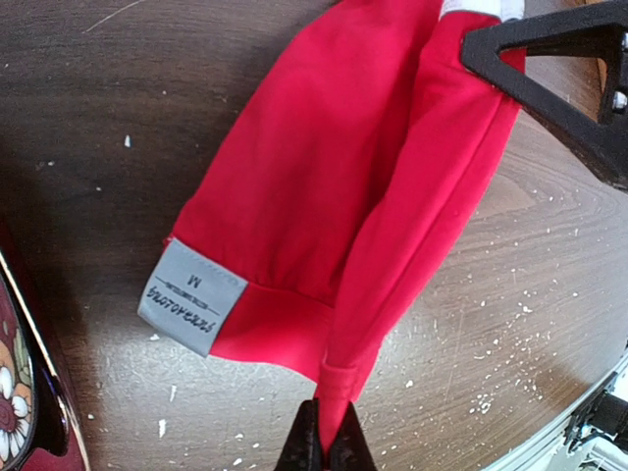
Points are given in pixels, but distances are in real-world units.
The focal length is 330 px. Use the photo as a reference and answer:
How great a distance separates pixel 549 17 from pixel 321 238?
0.413 feet

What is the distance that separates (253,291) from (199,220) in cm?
3.5

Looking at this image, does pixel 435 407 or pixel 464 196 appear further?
pixel 435 407

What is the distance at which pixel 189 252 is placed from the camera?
0.120 meters

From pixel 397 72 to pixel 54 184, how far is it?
0.147 metres

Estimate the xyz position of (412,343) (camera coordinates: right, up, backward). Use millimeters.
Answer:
(52, -57, -181)

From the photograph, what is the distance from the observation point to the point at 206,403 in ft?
0.452

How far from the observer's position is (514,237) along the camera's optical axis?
20.6 centimetres

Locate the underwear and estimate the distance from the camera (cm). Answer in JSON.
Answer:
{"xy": [334, 196], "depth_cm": 12.9}

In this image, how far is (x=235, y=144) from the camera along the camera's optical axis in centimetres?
12.2

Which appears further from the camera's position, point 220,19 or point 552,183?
point 552,183

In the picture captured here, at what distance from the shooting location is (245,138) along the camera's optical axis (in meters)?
0.122

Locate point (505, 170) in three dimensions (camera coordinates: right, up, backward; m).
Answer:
(0.121, 0.050, -0.192)

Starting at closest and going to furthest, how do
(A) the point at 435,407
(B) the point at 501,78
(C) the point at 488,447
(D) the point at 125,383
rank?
(B) the point at 501,78 → (D) the point at 125,383 → (A) the point at 435,407 → (C) the point at 488,447

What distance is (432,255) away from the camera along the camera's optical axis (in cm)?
10.0

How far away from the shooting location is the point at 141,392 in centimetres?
12.5

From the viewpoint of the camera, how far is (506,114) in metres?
0.099

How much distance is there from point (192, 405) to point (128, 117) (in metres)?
0.130
